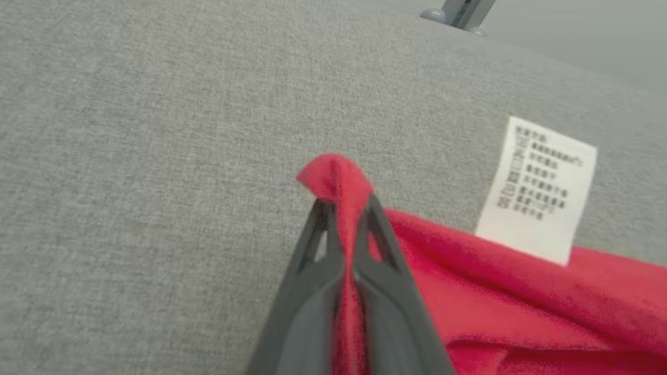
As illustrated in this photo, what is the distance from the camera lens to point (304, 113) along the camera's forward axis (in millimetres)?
189

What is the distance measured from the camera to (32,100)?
0.501 ft

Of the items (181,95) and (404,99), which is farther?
(404,99)

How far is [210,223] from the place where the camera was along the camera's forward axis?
5.55 inches

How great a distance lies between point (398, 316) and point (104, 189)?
0.351 ft

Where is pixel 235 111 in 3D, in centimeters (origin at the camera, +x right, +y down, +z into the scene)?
(-3.9, -3.0, 17.7)

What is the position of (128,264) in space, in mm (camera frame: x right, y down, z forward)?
(-57, 21, 126)

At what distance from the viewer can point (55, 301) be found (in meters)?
0.115

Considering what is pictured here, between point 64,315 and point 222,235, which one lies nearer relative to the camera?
point 64,315

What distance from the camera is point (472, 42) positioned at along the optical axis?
31.4cm

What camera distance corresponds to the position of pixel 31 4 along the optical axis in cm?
18.6

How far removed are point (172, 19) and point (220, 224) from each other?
12.0cm

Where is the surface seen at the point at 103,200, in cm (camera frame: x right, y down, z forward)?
(-6.9, 0.4, 13.6)

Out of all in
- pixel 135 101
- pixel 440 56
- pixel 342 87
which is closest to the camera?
pixel 135 101

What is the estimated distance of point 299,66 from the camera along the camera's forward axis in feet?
0.696

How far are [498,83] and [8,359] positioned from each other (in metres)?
0.264

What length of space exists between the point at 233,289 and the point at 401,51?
18.3 centimetres

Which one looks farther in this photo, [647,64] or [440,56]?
[647,64]

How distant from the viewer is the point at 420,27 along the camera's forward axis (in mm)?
301

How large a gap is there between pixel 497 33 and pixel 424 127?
1.698ft

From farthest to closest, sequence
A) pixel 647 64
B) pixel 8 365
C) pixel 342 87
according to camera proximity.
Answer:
pixel 647 64
pixel 342 87
pixel 8 365

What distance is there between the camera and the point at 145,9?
0.208 metres

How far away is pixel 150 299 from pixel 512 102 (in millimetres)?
219
